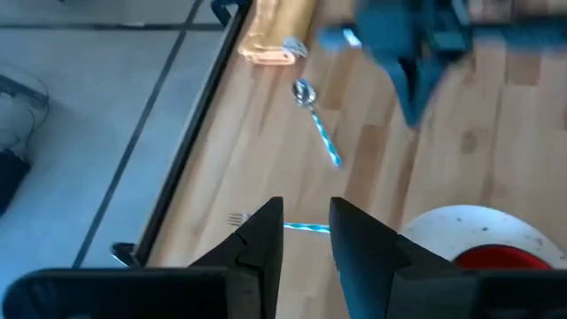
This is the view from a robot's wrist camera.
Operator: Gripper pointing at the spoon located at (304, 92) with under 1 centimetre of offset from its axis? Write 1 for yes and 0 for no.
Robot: 0
